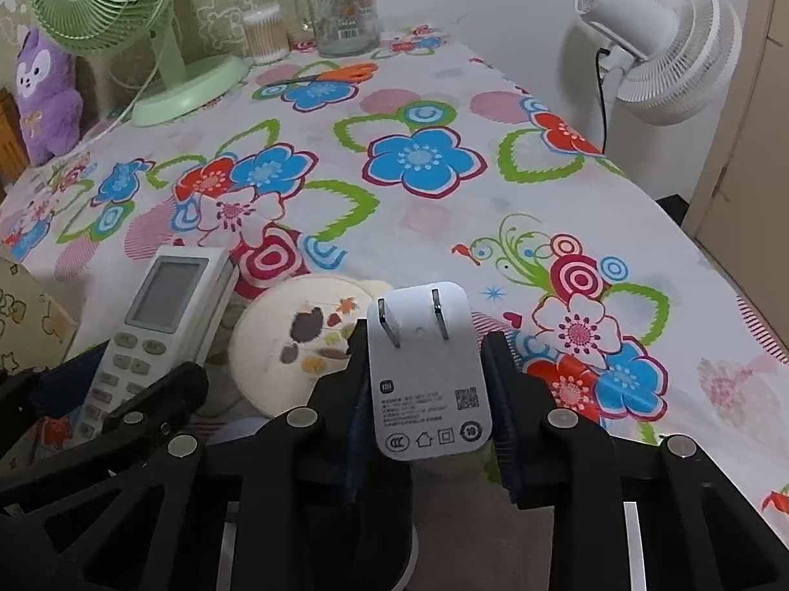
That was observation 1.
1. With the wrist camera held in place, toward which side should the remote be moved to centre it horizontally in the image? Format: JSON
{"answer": "right"}
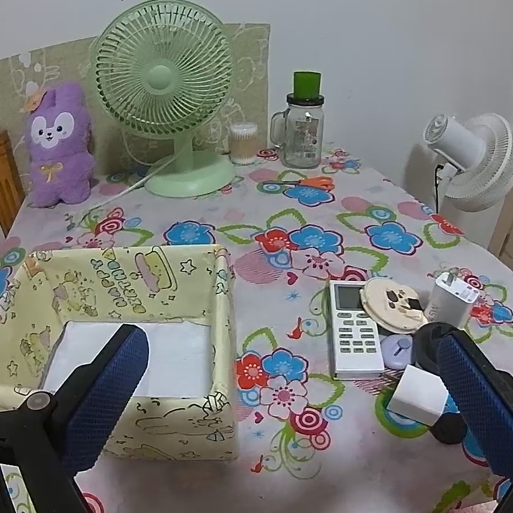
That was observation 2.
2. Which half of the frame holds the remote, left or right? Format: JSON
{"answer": "right"}
